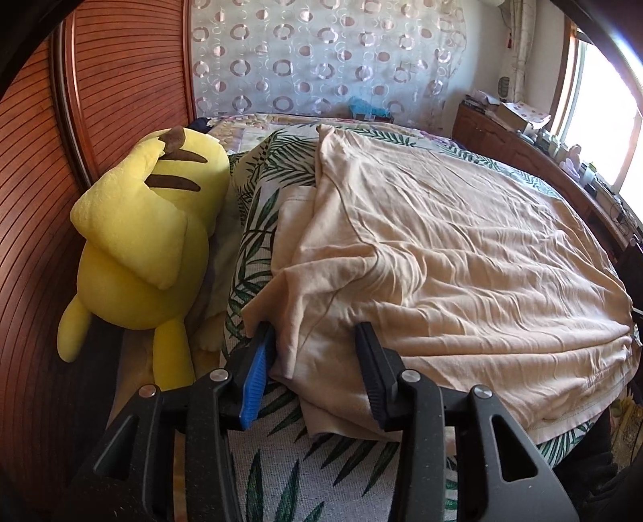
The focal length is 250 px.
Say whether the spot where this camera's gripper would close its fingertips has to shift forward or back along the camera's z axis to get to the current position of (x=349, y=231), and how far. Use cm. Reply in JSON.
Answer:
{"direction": "forward", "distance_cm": 2.0}

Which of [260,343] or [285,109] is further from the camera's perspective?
[285,109]

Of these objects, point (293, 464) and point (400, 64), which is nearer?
point (293, 464)

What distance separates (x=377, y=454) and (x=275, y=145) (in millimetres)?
308

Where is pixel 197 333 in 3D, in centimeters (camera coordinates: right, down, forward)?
(-17.9, 9.5, 34.2)

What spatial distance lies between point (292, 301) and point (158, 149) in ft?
1.106

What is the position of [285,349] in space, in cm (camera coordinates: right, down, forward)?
(-1.2, 3.3, 10.1)

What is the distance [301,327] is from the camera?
109mm

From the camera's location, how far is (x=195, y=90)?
1.359 m

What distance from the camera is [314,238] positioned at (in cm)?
14.1

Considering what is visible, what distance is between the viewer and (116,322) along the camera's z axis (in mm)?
255

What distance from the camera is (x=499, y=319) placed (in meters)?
0.125

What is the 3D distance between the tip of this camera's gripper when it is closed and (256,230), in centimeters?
8.7

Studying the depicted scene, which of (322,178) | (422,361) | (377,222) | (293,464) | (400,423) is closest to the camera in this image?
(400,423)

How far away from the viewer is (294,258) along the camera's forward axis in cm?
13.3

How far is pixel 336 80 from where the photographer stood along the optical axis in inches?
57.87

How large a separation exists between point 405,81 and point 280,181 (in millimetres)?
2014

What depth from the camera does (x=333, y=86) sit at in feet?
4.926

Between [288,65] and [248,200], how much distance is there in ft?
5.451

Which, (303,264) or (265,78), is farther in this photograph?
(265,78)

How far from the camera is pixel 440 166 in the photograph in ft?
0.868

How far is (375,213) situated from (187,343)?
30.6 centimetres

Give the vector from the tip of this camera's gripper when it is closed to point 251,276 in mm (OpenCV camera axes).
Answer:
(-38, -32, 16)

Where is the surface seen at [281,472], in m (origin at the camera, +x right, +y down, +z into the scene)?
(-0.014, 0.087, 0.080)

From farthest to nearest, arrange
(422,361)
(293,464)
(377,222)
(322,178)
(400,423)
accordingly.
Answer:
(322,178), (377,222), (422,361), (293,464), (400,423)

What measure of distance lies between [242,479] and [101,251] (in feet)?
0.932

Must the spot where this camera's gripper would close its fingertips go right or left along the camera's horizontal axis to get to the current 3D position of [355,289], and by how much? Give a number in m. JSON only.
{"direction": "right", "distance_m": 0.019}
